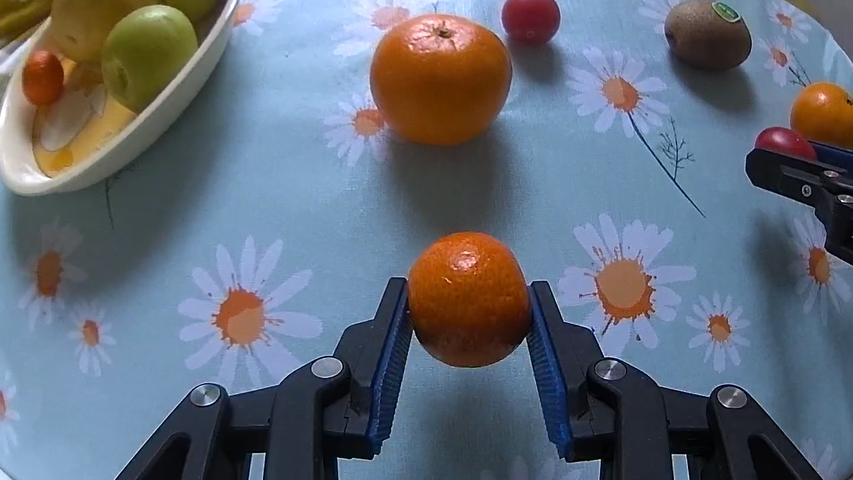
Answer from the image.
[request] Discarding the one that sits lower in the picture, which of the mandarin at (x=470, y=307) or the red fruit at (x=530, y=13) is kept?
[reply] The red fruit
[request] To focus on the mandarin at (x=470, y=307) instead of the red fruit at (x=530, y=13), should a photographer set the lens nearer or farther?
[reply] Nearer
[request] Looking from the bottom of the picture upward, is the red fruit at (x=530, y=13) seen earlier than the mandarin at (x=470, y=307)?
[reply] No
